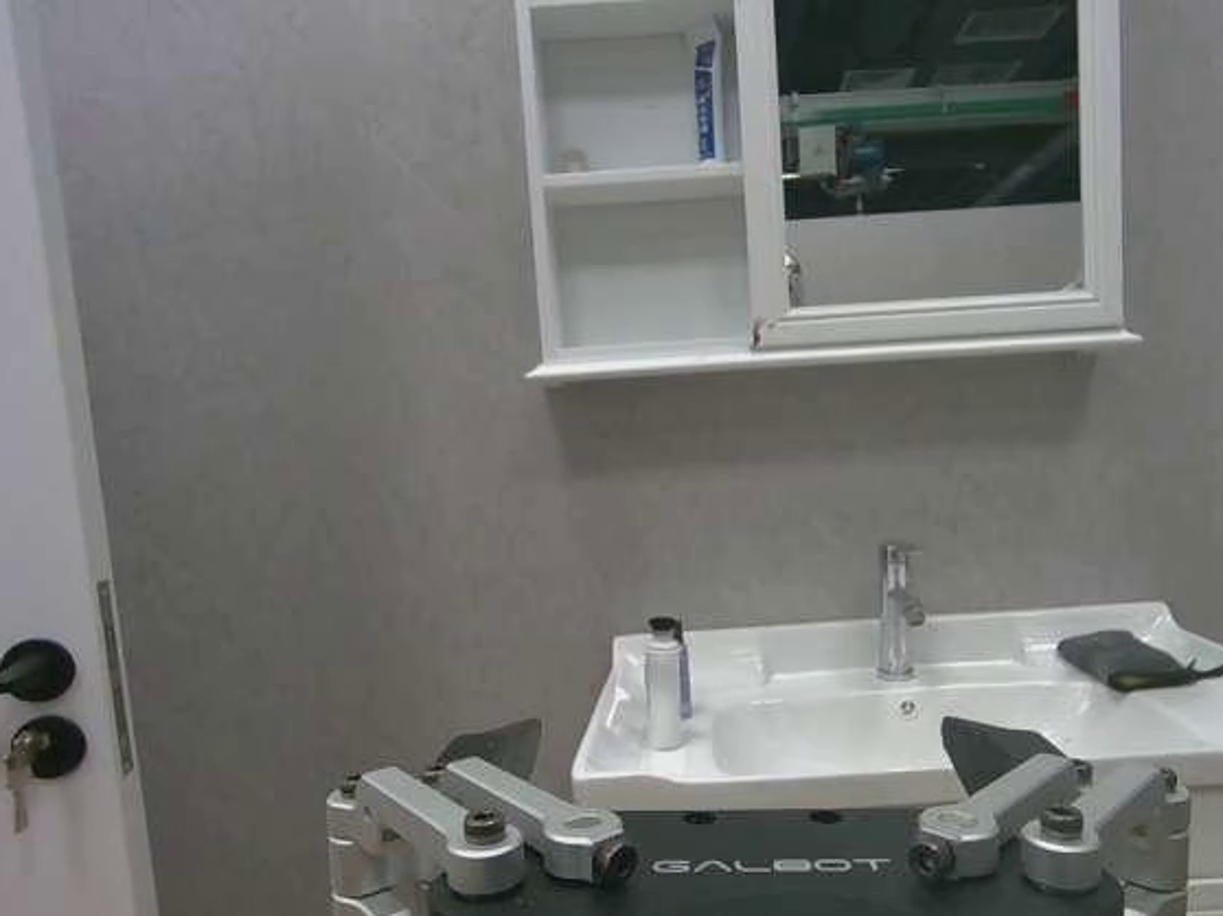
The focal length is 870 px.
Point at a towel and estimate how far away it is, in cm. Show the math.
Location: (1123, 656)
Edges: (1061, 640), (1188, 683)
Size in pixels = sqrt((1188 - 1061)^2 + (683 - 640)^2) = 134 px
Real size ≈ 16.2 cm
Depth = focal length * real size / size in pixels = 870 * 16.2 / 134 = 105.2 cm
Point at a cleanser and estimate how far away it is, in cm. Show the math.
Location: (663, 691)
Edges: (664, 619), (664, 750)
Size in pixels = 750 - 619 = 131 px
Real size ≈ 14.7 cm
Depth = focal length * real size / size in pixels = 870 * 14.7 / 131 = 97.6 cm
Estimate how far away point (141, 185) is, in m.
1.151
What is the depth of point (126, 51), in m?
1.128
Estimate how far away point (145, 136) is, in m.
1.143
